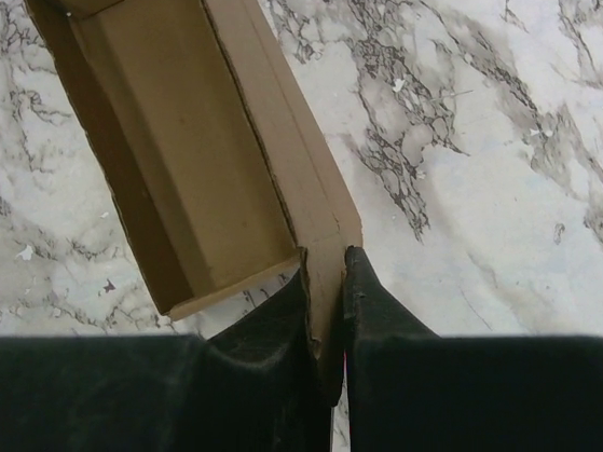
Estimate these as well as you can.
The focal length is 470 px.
side shift to align with the box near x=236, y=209 (millimeters; use signs: + is left): +60
forward distance from the gripper tips along the gripper's axis to the box (millimeters): 75
